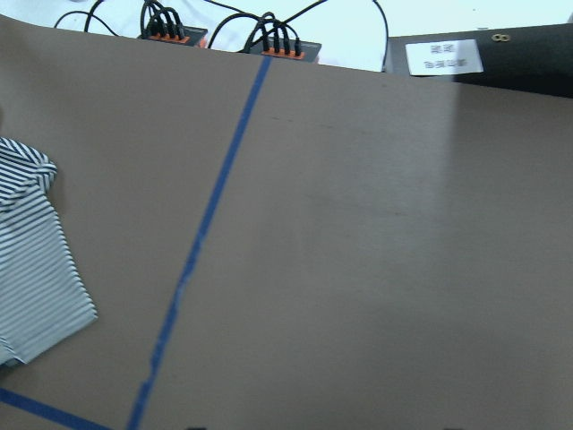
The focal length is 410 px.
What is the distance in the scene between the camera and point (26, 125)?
0.472m

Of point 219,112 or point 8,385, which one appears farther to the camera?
point 219,112

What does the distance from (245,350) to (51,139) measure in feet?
1.056

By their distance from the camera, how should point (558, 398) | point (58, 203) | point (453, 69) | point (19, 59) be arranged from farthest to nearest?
point (19, 59) → point (453, 69) → point (58, 203) → point (558, 398)

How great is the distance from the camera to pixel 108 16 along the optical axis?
0.684m

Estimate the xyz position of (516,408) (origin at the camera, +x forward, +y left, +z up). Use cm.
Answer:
(30.9, -17.1, -14.6)

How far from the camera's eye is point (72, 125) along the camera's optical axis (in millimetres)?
464

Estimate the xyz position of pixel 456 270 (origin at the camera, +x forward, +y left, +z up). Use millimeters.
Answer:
(354, -144, -48)

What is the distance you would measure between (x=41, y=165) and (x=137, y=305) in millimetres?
197

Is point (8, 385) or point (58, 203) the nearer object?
point (8, 385)

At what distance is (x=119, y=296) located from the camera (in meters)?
0.379

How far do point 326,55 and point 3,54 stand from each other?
1.383 ft

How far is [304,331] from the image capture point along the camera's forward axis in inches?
13.71

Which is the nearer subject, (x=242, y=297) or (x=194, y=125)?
(x=242, y=297)

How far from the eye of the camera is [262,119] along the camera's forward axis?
0.437 metres

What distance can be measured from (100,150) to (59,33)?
0.199 m

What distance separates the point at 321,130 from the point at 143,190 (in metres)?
0.191

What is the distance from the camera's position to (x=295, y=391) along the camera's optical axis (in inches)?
13.01

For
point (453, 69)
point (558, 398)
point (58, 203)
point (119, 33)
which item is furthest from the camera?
point (119, 33)

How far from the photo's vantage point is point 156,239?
0.397m

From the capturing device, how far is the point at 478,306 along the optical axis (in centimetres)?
34.0

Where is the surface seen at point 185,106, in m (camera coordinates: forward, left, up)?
(0.456, 0.112, 0.118)

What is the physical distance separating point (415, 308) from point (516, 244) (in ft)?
0.345
